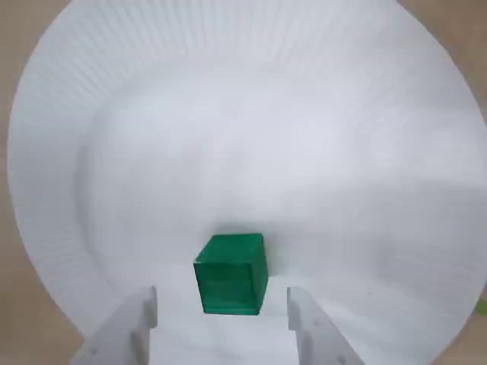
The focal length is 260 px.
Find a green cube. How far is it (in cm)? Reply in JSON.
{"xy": [230, 274], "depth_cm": 11.8}
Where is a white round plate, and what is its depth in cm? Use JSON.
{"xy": [243, 114], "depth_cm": 12.7}
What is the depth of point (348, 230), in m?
0.13
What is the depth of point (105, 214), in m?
0.16
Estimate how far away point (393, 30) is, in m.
0.10
